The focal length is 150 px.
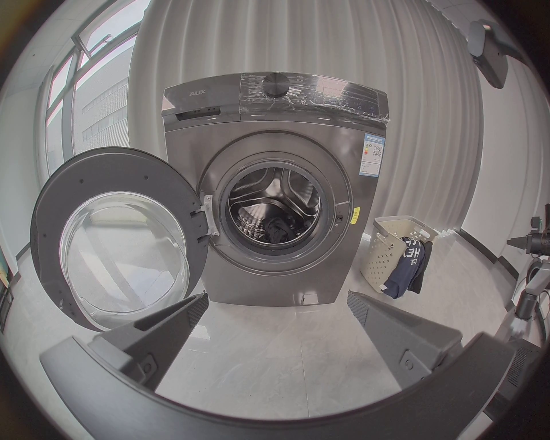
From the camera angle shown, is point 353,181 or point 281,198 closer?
point 353,181

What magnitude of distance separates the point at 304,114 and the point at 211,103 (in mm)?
215

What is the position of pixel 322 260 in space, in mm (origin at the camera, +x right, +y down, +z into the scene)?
(167, 143, 492)

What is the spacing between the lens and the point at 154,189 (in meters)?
0.254

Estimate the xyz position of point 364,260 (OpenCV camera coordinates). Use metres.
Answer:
(0.528, 0.240, 0.776)

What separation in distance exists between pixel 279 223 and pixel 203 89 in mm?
499

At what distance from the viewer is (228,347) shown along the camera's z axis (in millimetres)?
456

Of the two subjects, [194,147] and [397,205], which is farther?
[397,205]

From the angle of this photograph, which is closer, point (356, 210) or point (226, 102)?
point (226, 102)

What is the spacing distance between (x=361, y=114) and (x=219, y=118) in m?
0.336

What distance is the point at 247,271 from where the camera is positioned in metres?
0.511

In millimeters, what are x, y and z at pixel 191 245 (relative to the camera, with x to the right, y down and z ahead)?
(-224, 71, 364)

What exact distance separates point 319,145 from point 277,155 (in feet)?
0.352

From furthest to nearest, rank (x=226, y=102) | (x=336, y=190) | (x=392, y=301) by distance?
(x=392, y=301) → (x=336, y=190) → (x=226, y=102)

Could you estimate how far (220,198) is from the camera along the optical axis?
0.393 m

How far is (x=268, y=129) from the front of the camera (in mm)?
311

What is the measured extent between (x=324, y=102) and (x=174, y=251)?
0.461 meters

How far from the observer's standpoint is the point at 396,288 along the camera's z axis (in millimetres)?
506

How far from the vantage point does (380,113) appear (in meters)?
0.271

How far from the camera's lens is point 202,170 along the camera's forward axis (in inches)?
13.99

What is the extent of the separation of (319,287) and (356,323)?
0.276 meters

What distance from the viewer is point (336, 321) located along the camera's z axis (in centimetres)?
55.7

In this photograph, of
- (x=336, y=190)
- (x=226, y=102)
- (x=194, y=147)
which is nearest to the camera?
(x=226, y=102)
